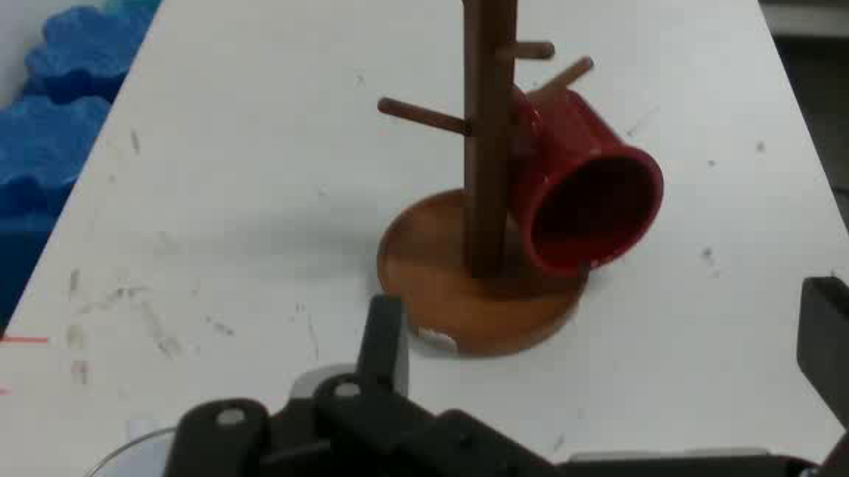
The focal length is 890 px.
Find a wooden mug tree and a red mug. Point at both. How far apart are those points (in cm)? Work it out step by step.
Wooden mug tree: pixel (453, 259), depth ≈ 61.5 cm
Red mug: pixel (587, 192), depth ≈ 62.3 cm
Gap across the image ≈ 10.5 cm
Depth gap = 62.3 − 61.5 = 0.8 cm
Distance = √(gap across the image² + depth gap²) = √(10.5² + 0.8²) = 10.5 cm
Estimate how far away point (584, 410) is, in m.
0.551
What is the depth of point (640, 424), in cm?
54.5
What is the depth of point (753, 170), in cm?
70.5
